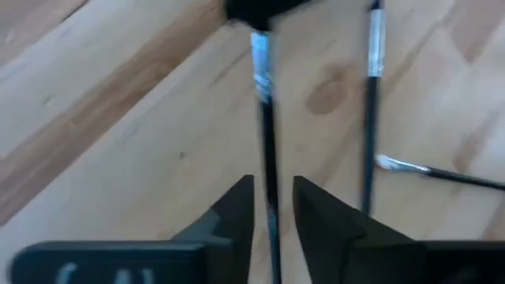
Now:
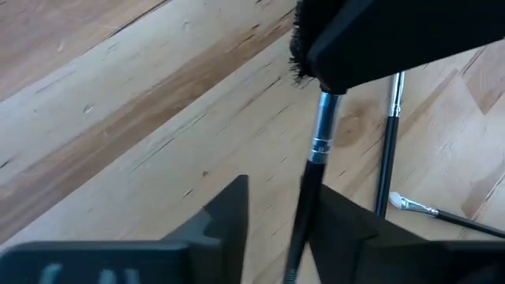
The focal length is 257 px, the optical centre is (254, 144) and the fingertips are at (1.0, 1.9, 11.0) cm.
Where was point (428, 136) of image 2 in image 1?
[414, 94]
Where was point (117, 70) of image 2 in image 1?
[74, 57]
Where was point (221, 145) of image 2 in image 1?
[195, 124]
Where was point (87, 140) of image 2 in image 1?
[55, 131]
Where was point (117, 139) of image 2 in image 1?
[86, 127]
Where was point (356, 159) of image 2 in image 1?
[339, 124]
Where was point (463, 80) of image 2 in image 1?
[446, 32]
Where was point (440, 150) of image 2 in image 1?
[427, 106]
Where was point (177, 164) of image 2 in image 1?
[151, 148]
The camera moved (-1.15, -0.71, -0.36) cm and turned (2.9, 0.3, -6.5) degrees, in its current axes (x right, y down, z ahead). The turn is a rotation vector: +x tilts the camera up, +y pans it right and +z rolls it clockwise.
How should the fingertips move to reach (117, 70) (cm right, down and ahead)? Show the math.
Match in image 1: (74, 57)
Lens distortion: small
Corrected for the turn = (74, 57) rotated by (-2.9, -0.3, 6.5) degrees = (85, 51)
Parallax in x = 85 - 117 = -32 px
Pixels from centre = 85 - 254 = -169 px
Depth = (focal length · move right - pixels from centre · move ahead) / parallax = (257 · (-1.15) - (-169) · (-0.36)) / (-32) = (-295.55 - 60.84) / (-32) = -356.39 / (-32) = 11.1 cm
Right of the camera = (x - centre x) · depth / focal length = (117 - 254) · 11.1 / 257 = -5.9 cm
Down from the camera = (y - centre y) · depth / focal length = (70 - 144) · 11.1 / 257 = -3.2 cm
From the fingertips = (right, down, depth) - fingertips = (-5.9, -3.2, 11.1) - (1.0, 1.9, 11.0) = (-6.9, -5.1, 0.1) cm
Would the fingertips close on that exact spot? no
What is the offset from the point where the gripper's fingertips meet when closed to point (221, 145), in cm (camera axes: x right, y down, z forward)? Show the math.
Match in image 1: (195, 124)
Lens distortion: small
Corrected for the turn = (195, 124) rotated by (-2.9, -0.3, 6.5) degrees = (196, 130)
Parallax in x = 196 - 221 = -25 px
Pixels from centre = 196 - 254 = -58 px
Depth = (focal length · move right - pixels from centre · move ahead) / parallax = (257 · (-1.15) - (-58) · (-0.36)) / (-25) = (-295.55 - 20.88) / (-25) = -316.43 / (-25) = 12.7 cm
Right of the camera = (x - centre x) · depth / focal length = (221 - 254) · 12.7 / 257 = -1.6 cm
Down from the camera = (y - centre y) · depth / focal length = (145 - 144) · 12.7 / 257 = 0.0 cm
From the fingertips = (right, down, depth) - fingertips = (-1.6, 0.0, 12.7) - (1.0, 1.9, 11.0) = (-2.6, -1.9, 1.7) cm
Would the fingertips close on that exact spot? no
